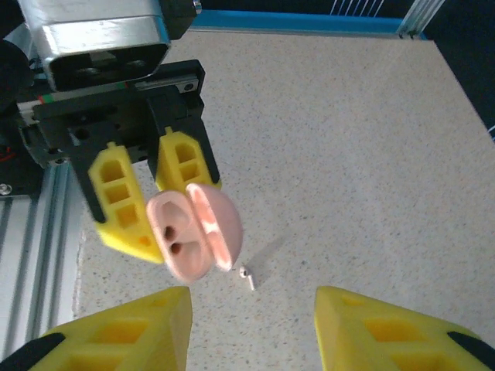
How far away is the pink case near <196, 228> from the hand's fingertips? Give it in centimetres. 7
